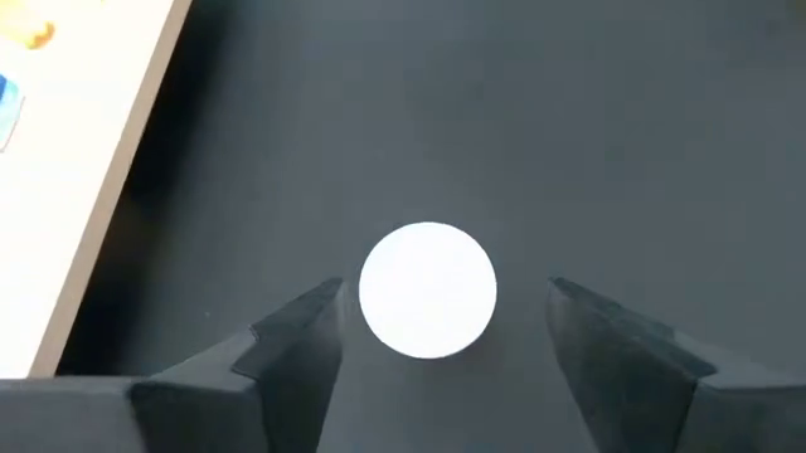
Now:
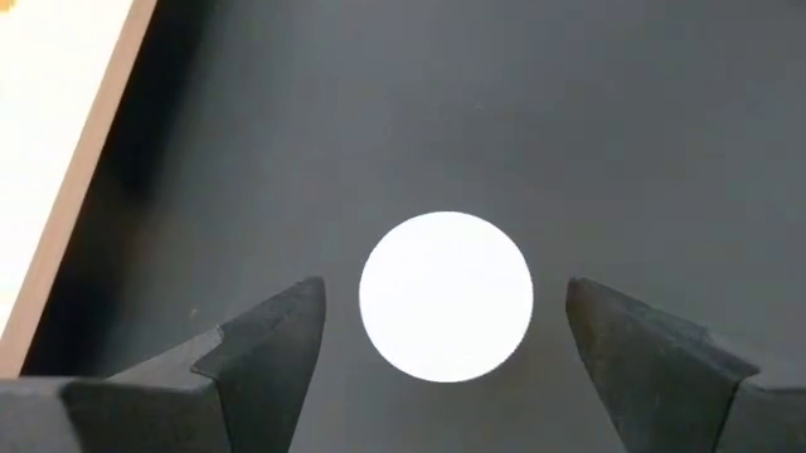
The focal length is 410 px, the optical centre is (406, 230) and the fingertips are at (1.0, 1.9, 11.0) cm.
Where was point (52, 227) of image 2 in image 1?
[90, 231]
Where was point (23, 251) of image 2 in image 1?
[65, 255]
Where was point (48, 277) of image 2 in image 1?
[83, 280]
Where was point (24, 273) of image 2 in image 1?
[64, 277]
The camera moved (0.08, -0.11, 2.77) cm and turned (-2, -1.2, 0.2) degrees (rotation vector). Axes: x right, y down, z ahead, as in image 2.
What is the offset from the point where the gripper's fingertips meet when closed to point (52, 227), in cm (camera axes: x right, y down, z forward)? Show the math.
Match in image 1: (90, 231)
Lens distortion: small
Corrected for the turn = (90, 231) rotated by (2, 1.2, -0.2) degrees = (103, 218)
Shift in x = 103 − 52 = 51 px
Pixels from centre = 103 − 406 = -303 px
Depth = (focal length × move right − pixels from centre × move ahead) / shift = (410 × 0.08 − (-303) × 2.77) / 51 = (32.8 − (-839.31)) / 51 = 872.11 / 51 = 17.1 cm
Right of the camera ≈ -15.0 cm
Down from the camera ≈ -0.2 cm
From the fingertips = (right, down, depth) − fingertips = (-15.0, -0.2, 17.1) − (1.0, 1.9, 11.0) = (-16.0, -2.1, 6.1) cm
Between the fingers? no
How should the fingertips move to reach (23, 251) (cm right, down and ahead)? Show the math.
Match in image 1: (65, 255)
Lens distortion: small
Corrected for the turn = (65, 255) rotated by (2, 1.2, -0.2) degrees = (80, 242)
Shift in x = 80 − 23 = 57 px
Pixels from centre = 80 − 406 = -326 px
Depth = (focal length × move right − pixels from centre × move ahead) / shift = (410 × 0.08 − (-326) × 2.77) / 57 = (32.8 − (-903.02)) / 57 = 935.82 / 57 = 16.4 cm
Right of the camera ≈ -15.6 cm
Down from the camera ≈ 0.8 cm
From the fingertips = (right, down, depth) − fingertips = (-15.6, 0.8, 16.4) − (1.0, 1.9, 11.0) = (-16.6, -1.1, 5.4) cm
Between the fingers? no
